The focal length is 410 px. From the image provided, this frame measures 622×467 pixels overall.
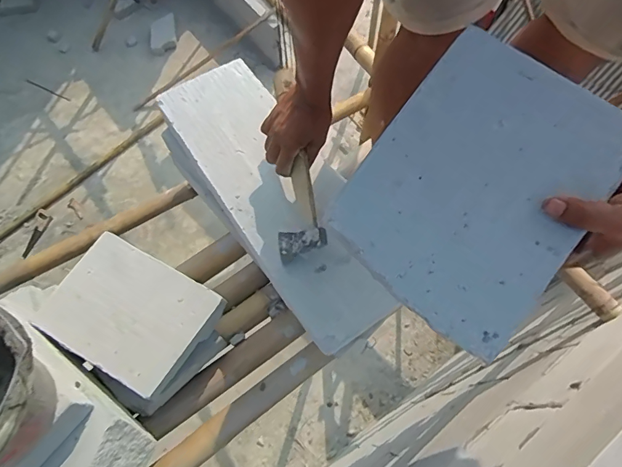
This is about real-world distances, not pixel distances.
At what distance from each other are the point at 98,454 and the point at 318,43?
650mm

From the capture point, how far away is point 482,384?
47.99 inches

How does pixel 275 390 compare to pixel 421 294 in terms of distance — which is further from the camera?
pixel 275 390

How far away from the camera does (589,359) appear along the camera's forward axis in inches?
31.04

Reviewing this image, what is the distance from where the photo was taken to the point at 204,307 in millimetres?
709

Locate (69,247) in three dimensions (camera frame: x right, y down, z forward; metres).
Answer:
(-0.558, 0.033, 0.947)

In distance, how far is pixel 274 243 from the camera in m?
0.681

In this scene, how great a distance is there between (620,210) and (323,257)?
401 millimetres

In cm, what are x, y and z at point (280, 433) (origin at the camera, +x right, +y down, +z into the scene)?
(-16.4, 107.3, 220.2)

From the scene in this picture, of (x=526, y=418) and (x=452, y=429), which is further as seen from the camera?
(x=452, y=429)

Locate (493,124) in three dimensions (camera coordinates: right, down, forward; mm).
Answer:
(171, -102, 384)

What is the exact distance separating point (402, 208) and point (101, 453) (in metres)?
0.580

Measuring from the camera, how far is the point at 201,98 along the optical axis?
0.808 meters

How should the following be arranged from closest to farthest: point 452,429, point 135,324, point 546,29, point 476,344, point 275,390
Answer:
point 476,344
point 546,29
point 135,324
point 275,390
point 452,429

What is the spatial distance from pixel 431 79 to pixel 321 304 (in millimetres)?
367

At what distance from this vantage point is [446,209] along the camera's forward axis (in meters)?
0.377

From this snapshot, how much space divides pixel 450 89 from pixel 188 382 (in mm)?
690

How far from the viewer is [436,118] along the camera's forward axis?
392 millimetres

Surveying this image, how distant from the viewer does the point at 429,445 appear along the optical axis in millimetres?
1053

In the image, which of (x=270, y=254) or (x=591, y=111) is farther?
(x=270, y=254)

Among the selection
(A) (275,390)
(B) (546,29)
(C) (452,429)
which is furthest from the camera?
(C) (452,429)

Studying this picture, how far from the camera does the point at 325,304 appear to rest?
63.6 cm

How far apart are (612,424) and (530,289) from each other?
1.125 feet
